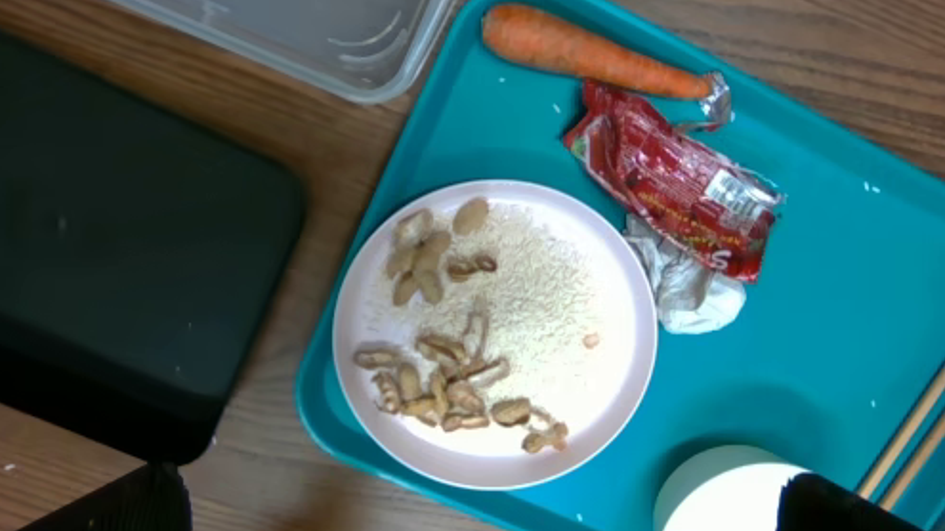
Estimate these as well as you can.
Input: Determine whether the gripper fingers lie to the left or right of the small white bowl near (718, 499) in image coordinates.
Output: left
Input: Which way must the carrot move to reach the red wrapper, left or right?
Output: right
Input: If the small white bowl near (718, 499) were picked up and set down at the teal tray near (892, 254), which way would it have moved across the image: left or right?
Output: right
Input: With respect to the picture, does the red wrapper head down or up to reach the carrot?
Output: up
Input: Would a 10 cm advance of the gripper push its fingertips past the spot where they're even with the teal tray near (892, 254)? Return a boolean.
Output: False
